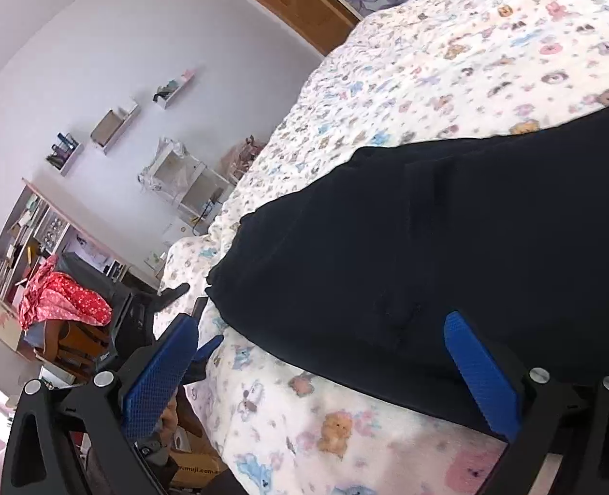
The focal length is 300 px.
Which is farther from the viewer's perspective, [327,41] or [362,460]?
[327,41]

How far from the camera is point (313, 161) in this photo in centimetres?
57.0

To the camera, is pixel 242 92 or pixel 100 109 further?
pixel 242 92

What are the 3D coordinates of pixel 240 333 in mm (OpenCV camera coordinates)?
(-76, 102, 337)

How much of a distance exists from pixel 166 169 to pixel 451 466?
7.434 ft

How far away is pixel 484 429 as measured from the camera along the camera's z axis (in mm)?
98

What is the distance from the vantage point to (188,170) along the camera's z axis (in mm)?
2065

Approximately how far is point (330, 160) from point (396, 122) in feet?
0.496

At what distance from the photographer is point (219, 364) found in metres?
0.363

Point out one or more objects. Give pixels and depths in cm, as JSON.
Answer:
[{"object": "pants", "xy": [491, 262], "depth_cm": 14.2}]

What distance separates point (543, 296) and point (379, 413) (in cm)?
11.8

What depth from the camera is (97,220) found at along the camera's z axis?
1.919m

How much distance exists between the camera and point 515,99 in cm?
19.5

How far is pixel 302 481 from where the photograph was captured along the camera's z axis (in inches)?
6.42

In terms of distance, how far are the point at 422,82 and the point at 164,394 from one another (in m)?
0.459

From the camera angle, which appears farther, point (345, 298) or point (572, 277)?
point (345, 298)

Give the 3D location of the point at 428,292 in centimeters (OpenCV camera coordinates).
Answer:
(7.7, 2.9, 17.3)

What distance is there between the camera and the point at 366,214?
25.7 cm
